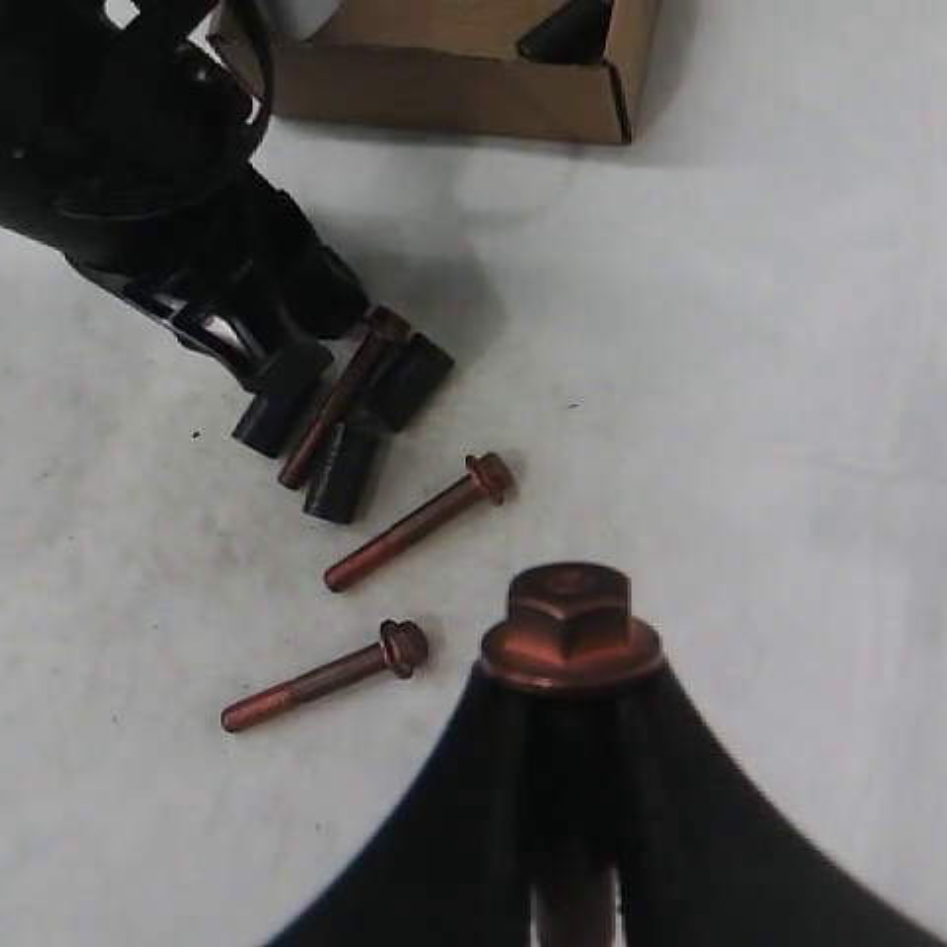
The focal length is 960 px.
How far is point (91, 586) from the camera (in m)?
0.35
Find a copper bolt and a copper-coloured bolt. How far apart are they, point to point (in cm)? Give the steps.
Copper bolt: at (401, 652), depth ≈ 31.4 cm
Copper-coloured bolt: at (387, 330), depth ≈ 34.0 cm
Offset in the image plane ≈ 10.8 cm
Depth offset = 34.0 − 31.4 = 2.6 cm
Straight-line distance = √(offset in the image plane² + depth offset²) = √(10.8² + 2.6²) = 11.1 cm
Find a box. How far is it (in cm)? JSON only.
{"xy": [391, 64], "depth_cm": 33.6}
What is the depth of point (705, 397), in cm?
33.0
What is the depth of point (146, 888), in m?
0.32
